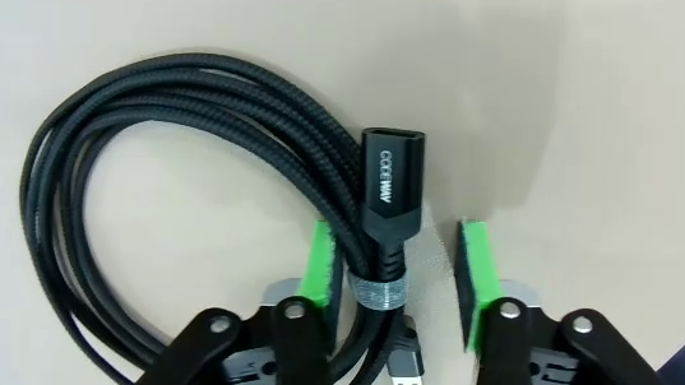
For the black plug at (393,153) versus the usb connector at (405,363), the deeper object is the usb connector.
The usb connector at (405,363) lies at a distance from the black plug at (393,153) of about 9.0 cm.
The real-world width of the black plug at (393,153) is close to 1.6 cm.
